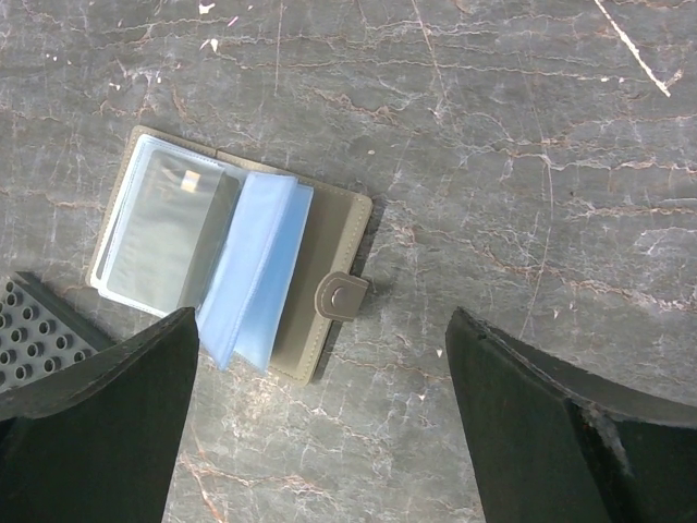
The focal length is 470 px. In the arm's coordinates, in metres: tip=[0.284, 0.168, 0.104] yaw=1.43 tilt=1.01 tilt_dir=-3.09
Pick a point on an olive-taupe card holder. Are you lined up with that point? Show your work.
Olive-taupe card holder: at (327, 291)
Where the gripper would land if it went straight down: (379, 312)
Offset right in the image ≈ -0.017 m
Offset up in the image ≈ 0.010 m
Image right, in the arm's axes = (cos(yaw), sin(yaw)) = (cos(1.43), sin(1.43)) = (0.140, 0.990)
Image up, in the arm's axes = (-sin(yaw), cos(yaw)) = (-0.990, 0.140)
Move = offset right × image right + offset up × image up = -0.017 × (0.140, 0.990) + 0.010 × (-0.990, 0.140) = (-0.012, -0.015) m
Target = tip + move = (0.284, 0.168) + (-0.012, -0.015) = (0.272, 0.153) m
Distance to move = √((-0.012)² + (-0.015)²) = 0.019 m
Lined up (within 0.02 m)? 0.019 < 0.02, so yes
